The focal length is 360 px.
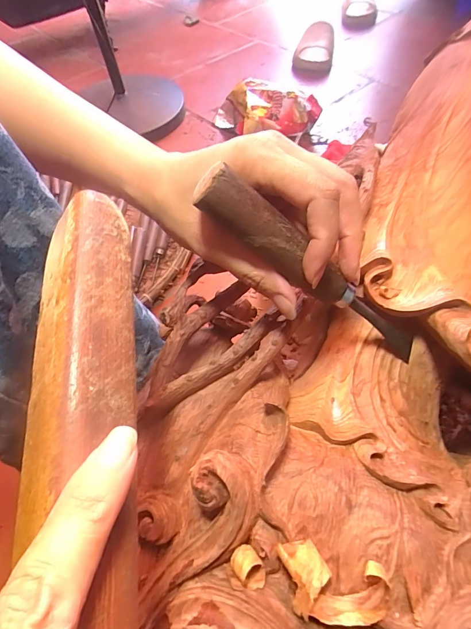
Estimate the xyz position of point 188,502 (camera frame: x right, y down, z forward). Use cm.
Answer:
(-2.6, 10.5, 20.2)

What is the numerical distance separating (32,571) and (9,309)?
0.155m

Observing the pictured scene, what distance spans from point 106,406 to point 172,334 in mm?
119

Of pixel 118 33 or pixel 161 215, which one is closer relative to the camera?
pixel 161 215

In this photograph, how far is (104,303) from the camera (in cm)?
13.5

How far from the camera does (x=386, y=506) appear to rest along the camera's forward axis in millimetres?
171

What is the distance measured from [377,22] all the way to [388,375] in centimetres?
125.6

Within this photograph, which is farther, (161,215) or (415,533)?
(161,215)

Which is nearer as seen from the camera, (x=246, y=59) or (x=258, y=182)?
(x=258, y=182)

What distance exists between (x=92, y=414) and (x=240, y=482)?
0.272 ft

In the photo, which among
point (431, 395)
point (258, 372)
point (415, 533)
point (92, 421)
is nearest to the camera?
point (92, 421)

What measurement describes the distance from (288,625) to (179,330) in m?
0.158

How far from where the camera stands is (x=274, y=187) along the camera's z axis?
6.91 inches

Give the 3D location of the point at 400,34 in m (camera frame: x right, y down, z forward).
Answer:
(0.469, -0.795, 1.029)

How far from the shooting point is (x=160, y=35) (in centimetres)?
118.6

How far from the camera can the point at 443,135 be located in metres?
0.276

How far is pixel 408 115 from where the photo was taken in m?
0.315

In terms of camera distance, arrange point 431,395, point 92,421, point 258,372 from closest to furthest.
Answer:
point 92,421
point 258,372
point 431,395

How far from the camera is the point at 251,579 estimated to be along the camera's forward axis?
0.540 feet

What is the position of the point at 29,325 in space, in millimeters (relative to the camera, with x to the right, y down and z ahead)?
(-134, 7, 234)

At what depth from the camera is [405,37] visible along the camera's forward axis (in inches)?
39.87

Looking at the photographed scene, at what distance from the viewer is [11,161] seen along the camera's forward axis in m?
0.176

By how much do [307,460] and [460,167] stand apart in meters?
0.232
